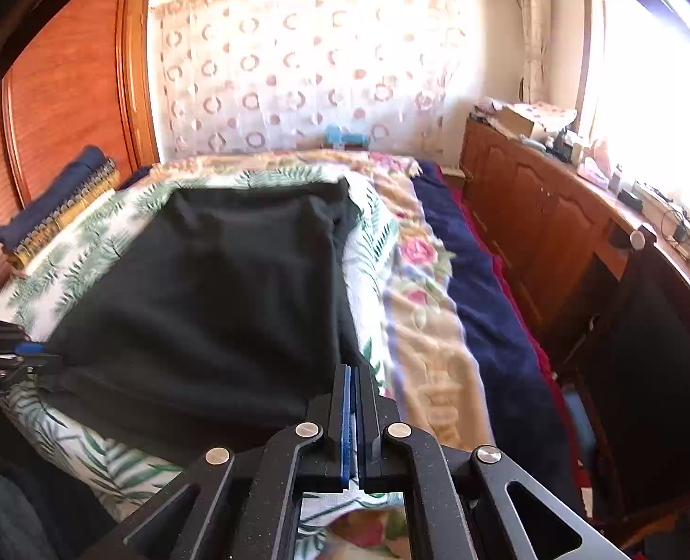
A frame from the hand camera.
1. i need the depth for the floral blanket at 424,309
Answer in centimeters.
About 54.7cm.
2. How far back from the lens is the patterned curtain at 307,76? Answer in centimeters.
About 167.0cm.
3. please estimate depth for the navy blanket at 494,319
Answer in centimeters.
About 52.8cm.
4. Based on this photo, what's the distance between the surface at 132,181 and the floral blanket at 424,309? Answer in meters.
About 1.371m.
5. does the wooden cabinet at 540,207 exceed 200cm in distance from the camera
No.
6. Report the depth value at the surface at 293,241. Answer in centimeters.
About 26.7cm.
